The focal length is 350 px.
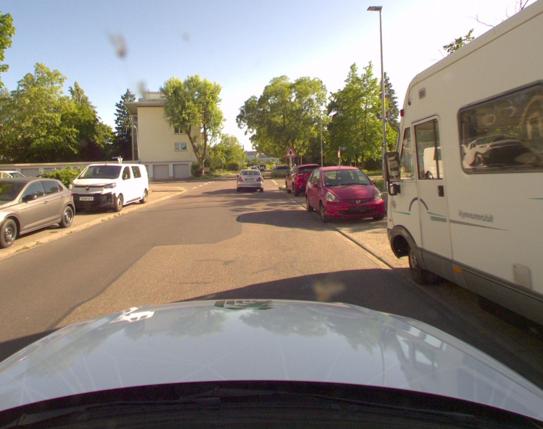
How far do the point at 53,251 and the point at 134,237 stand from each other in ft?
5.60

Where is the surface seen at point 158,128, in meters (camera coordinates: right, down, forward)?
(-18.92, -13.95, 55.56)

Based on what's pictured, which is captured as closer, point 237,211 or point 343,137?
point 237,211

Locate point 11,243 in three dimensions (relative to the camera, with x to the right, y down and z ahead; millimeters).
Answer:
(-5572, 607, 7185)

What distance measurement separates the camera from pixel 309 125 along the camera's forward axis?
55.8 metres

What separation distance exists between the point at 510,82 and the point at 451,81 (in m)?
0.74

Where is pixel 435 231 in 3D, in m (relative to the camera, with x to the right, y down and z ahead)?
(1.75, 0.15, 4.12)

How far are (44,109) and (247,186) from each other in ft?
177

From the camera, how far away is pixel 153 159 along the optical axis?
56044mm

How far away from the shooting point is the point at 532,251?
2.83 metres

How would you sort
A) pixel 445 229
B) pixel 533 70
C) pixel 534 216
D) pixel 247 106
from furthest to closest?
pixel 247 106, pixel 445 229, pixel 534 216, pixel 533 70

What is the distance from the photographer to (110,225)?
10.1m

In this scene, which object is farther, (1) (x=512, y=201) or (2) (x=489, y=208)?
(2) (x=489, y=208)

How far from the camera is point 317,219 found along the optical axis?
1073cm

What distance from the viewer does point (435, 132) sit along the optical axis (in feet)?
12.7

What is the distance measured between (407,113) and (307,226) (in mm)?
5225

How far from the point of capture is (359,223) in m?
9.78

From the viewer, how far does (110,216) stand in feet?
40.0

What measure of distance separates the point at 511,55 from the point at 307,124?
161 ft

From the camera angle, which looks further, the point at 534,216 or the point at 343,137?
the point at 343,137

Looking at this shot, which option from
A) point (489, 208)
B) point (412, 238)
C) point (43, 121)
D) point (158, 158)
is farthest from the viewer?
point (158, 158)

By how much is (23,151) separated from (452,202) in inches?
2562

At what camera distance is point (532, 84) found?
256 centimetres
